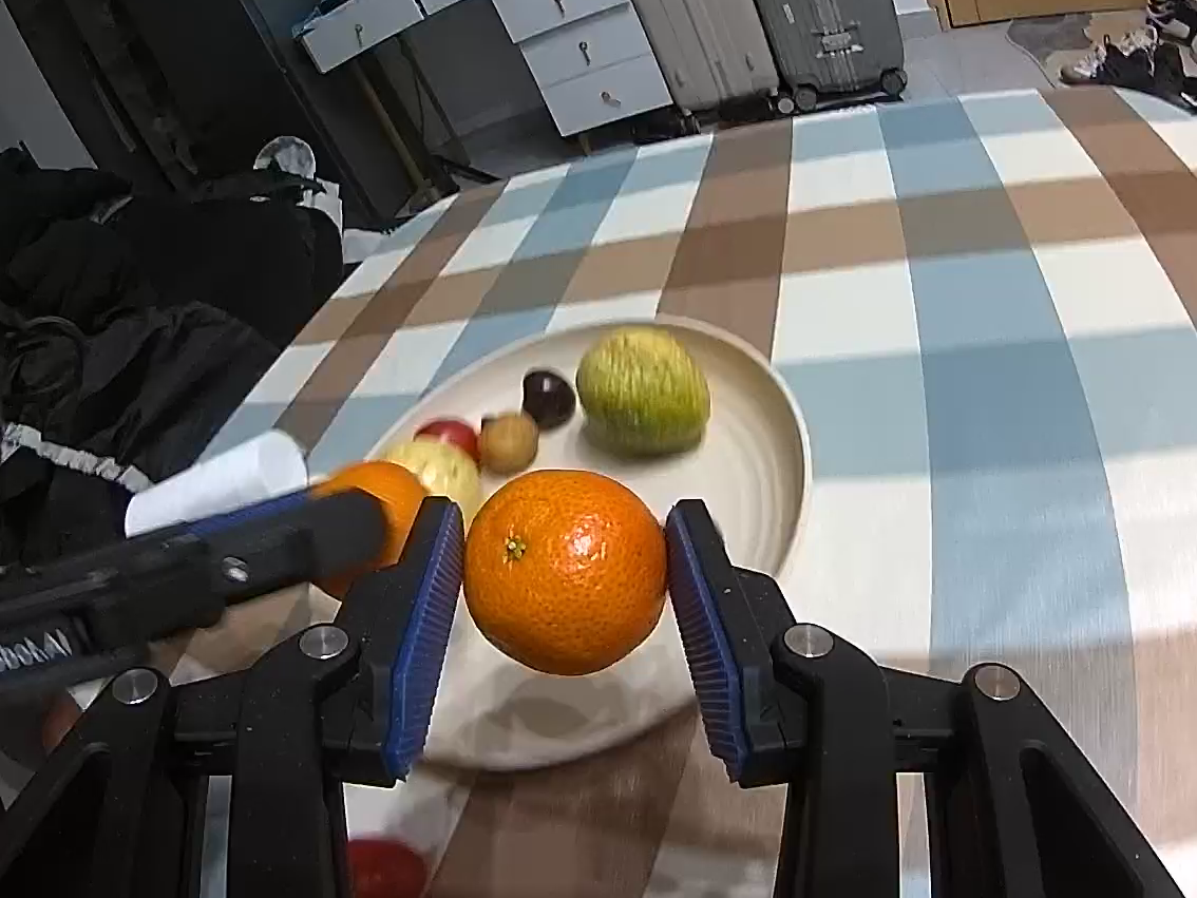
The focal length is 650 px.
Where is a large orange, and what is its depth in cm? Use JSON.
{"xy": [564, 577], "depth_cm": 10.9}
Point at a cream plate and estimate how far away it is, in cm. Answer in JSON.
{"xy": [499, 714], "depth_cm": 18.8}
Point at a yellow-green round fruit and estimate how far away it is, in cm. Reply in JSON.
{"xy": [640, 381], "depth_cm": 22.9}
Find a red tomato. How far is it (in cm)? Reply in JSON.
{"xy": [387, 872], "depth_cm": 13.9}
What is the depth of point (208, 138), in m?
2.027
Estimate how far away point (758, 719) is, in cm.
6.7
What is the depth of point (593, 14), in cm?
152.7
